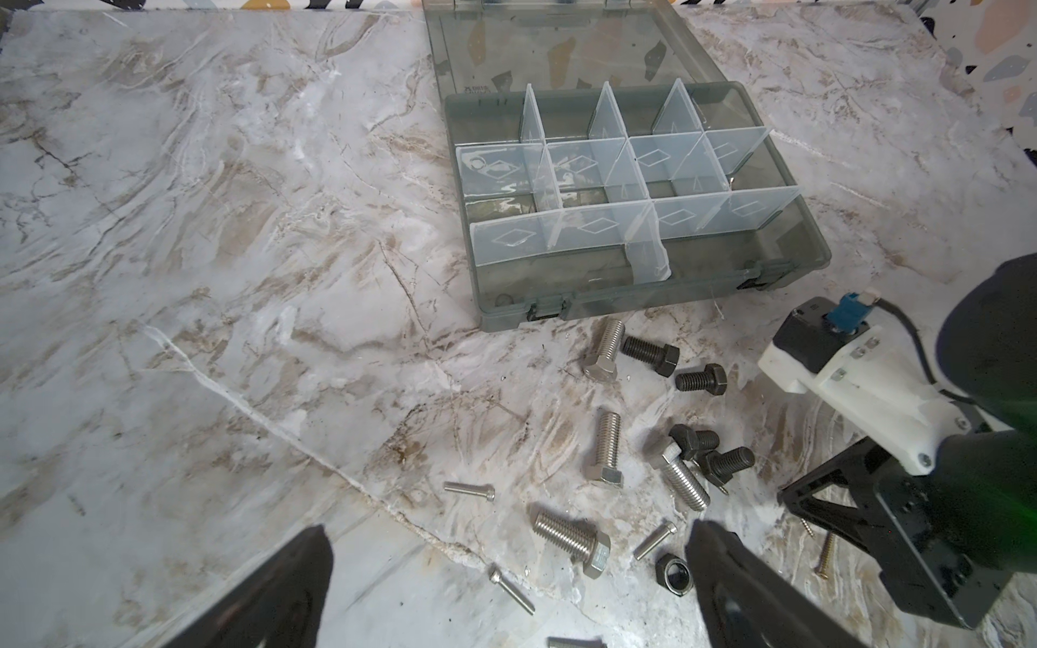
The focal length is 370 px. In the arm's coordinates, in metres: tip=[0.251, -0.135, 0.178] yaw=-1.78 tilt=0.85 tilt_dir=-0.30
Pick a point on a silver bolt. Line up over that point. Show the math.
Silver bolt: at (516, 595)
Going straight down, the gripper lands at: (481, 518)
Error right in the picture ≈ 0.023 m
Error up in the picture ≈ -0.043 m
Picture right, in the arm's axes = (cos(yaw), sin(yaw)) = (cos(-1.78), sin(-1.78)) = (-0.208, -0.978)
Picture up, in the arm's axes = (-sin(yaw), cos(yaw)) = (0.978, -0.208)
Move = error right × picture right + error up × picture up = 0.023 × (-0.208, -0.978) + (-0.043) × (0.978, -0.208) = (-0.047, -0.014) m
Goal = tip + move = (0.251, -0.135) + (-0.047, -0.014) = (0.204, -0.149) m
Distance to move = √((-0.047)² + (-0.014)²) = 0.049 m
Lined up before moving (within 0.02 m)? 0.049 ≥ 0.02, so no
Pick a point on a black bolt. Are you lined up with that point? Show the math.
Black bolt: at (660, 356)
Going straight down, the gripper lands at: (481, 518)
Error right in the picture ≈ 0.139 m
Error up in the picture ≈ 0.109 m
Picture right, in the arm's axes = (cos(yaw), sin(yaw)) = (cos(-1.78), sin(-1.78)) = (-0.208, -0.978)
Picture up, in the arm's axes = (-sin(yaw), cos(yaw)) = (0.978, -0.208)
Move = error right × picture right + error up × picture up = 0.139 × (-0.208, -0.978) + 0.109 × (0.978, -0.208) = (0.078, -0.159) m
Goal = tip + move = (0.251, -0.135) + (0.078, -0.159) = (0.329, -0.294) m
Distance to move = √(0.078² + (-0.159)²) = 0.177 m
Lined up (within 0.02 m)? 0.177 ≥ 0.02, so no
